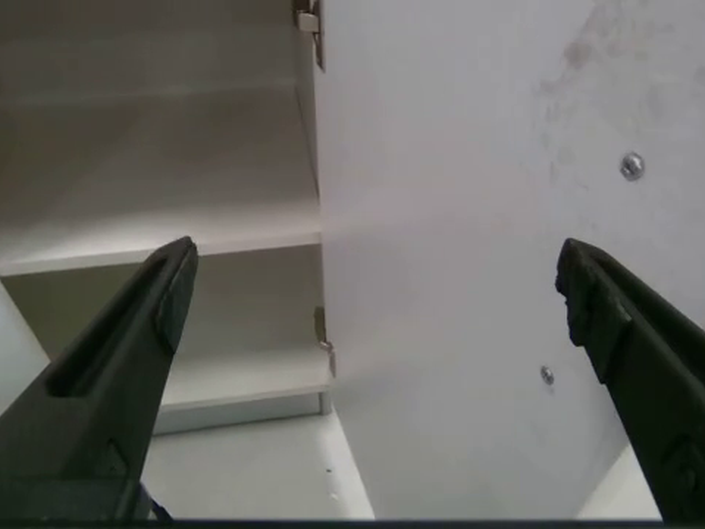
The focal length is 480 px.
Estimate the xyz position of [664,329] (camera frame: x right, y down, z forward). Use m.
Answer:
(0.059, 0.012, 0.092)

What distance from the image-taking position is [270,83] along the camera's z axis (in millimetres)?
849

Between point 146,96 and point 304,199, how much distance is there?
0.410m

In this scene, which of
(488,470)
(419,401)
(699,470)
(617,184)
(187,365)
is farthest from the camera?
(187,365)

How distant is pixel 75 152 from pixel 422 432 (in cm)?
64.0

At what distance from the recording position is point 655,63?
0.421 ft

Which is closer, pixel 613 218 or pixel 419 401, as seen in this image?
pixel 613 218

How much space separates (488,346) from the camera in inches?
9.64

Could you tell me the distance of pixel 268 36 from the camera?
2.615 feet

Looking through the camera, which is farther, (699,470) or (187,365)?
(187,365)

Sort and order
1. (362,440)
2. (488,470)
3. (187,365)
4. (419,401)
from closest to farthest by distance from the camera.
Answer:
(488,470)
(419,401)
(362,440)
(187,365)

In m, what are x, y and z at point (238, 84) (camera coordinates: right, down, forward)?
(-0.202, -0.317, 0.844)

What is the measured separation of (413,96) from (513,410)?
6.83 inches

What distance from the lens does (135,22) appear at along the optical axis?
2.466 ft

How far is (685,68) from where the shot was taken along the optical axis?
121 millimetres

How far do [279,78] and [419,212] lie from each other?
65.4 cm

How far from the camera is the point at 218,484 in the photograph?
0.741 meters

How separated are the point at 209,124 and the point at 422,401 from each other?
1.926 feet

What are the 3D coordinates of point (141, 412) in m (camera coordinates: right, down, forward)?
(-0.041, 0.028, 0.091)

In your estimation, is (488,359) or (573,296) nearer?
(573,296)

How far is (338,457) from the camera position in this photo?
0.767m

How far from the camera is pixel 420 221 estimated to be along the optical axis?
0.292 m

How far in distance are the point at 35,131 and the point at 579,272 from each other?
0.854 m
